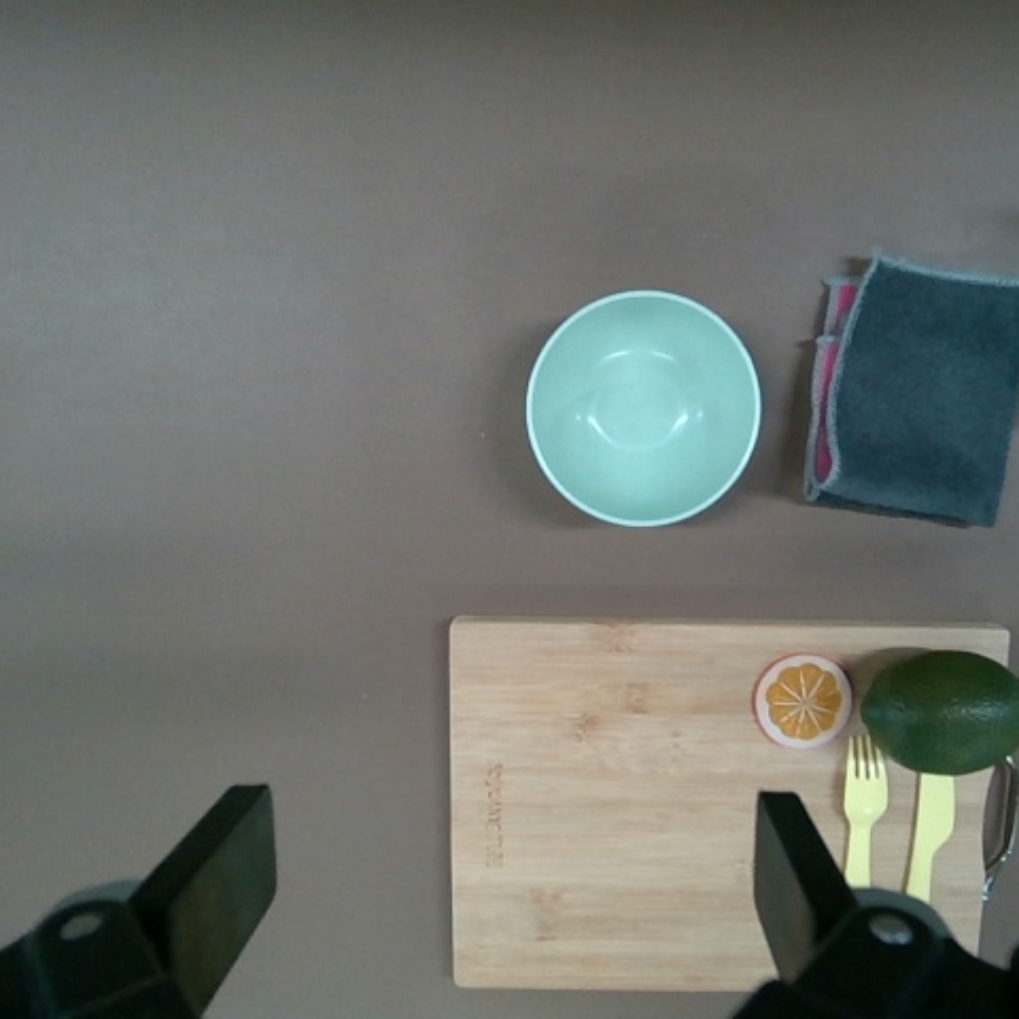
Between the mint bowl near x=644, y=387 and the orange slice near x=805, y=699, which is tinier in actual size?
the orange slice
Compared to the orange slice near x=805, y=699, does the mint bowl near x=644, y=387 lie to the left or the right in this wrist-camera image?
left
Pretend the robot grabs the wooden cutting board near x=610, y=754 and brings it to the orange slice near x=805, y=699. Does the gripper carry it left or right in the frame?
right
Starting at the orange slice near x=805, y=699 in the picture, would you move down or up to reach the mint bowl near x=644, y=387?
up
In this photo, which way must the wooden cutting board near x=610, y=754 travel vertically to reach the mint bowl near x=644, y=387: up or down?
up
